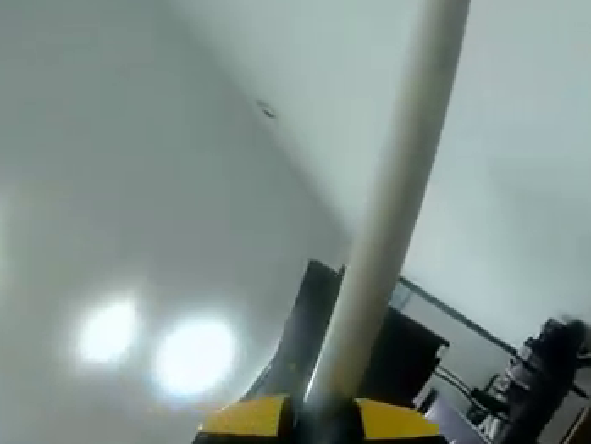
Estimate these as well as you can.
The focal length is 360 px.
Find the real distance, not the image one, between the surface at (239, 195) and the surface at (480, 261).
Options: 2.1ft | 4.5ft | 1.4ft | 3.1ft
4.5ft
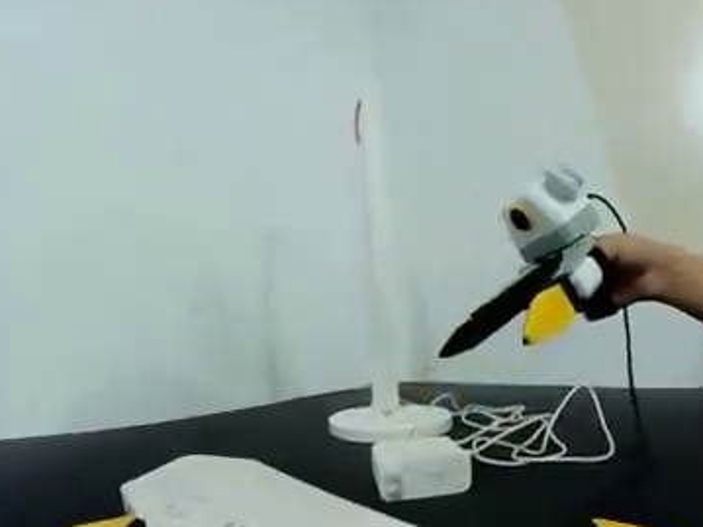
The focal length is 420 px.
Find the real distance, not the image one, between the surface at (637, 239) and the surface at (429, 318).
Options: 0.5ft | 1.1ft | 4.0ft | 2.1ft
2.1ft
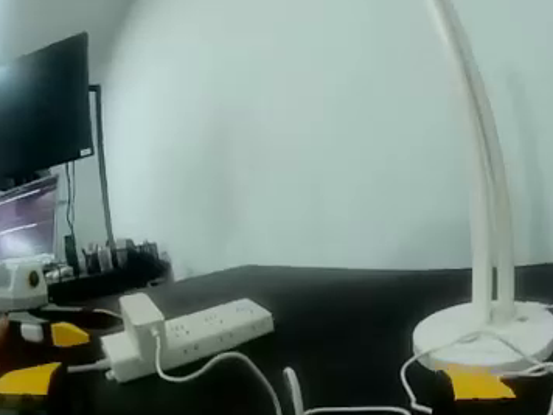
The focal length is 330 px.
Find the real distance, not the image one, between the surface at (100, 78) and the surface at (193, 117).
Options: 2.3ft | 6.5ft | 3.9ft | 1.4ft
6.5ft
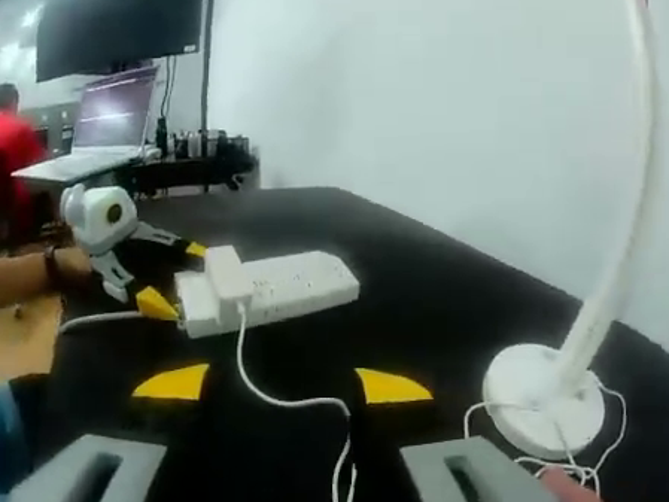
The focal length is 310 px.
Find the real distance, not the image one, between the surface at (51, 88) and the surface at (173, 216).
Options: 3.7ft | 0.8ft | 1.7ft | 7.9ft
7.9ft
